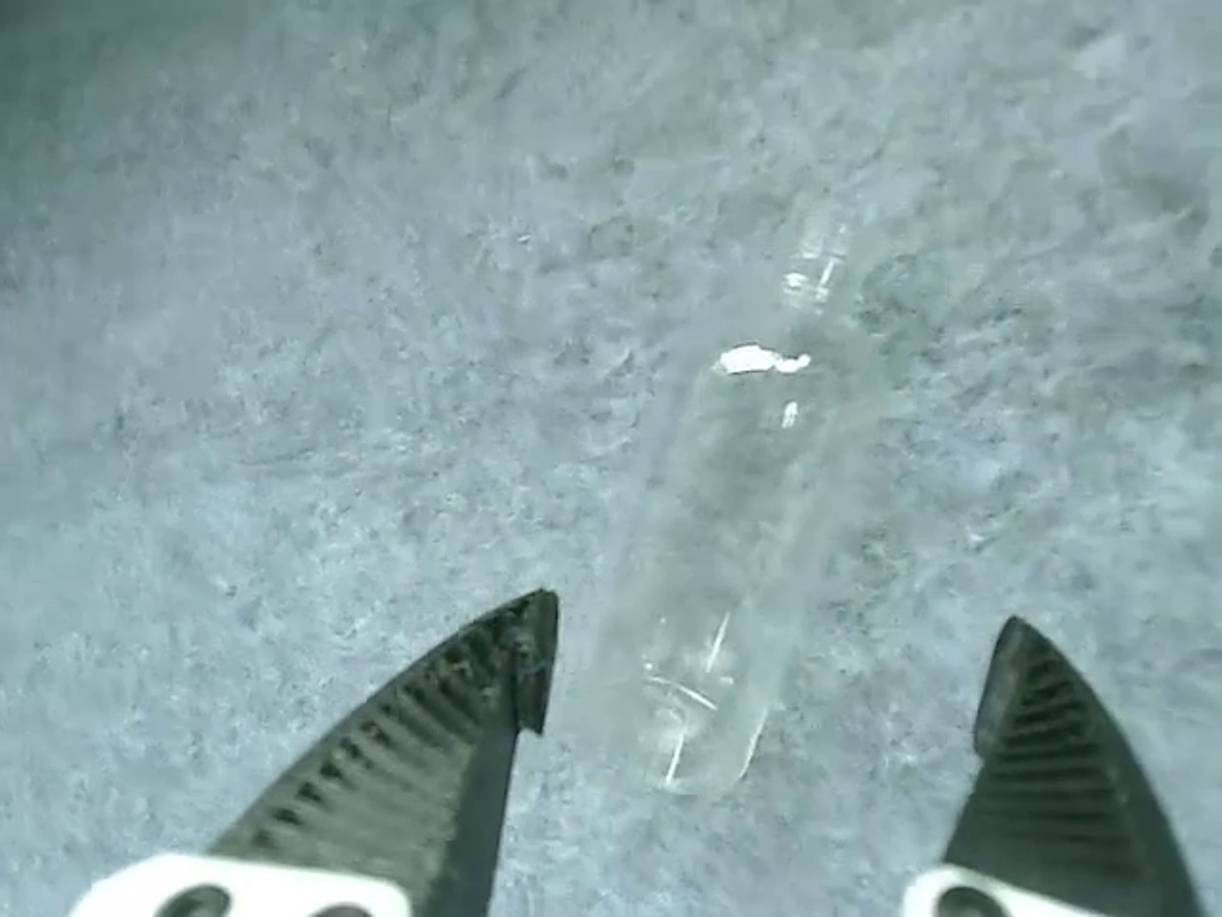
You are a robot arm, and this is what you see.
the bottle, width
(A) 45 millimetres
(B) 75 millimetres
A

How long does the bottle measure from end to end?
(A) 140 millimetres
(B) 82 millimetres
A

